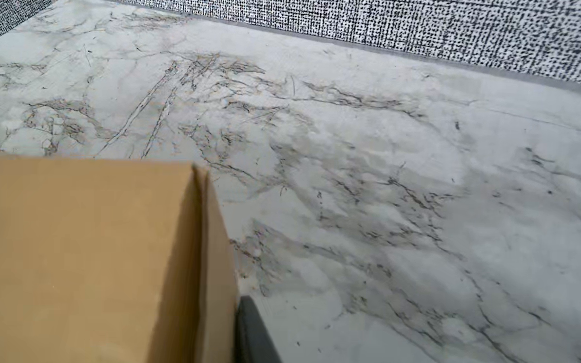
<question>whats closer to the camera pixel (59,104) or pixel (101,325)</question>
<answer>pixel (101,325)</answer>
<question>What's the distance to pixel (184,127) from the camera position?</question>
<answer>approximately 0.280 meters</answer>
<question>If I'm looking through this camera, how far away is pixel (290,82)?</question>
<answer>approximately 0.311 meters</answer>
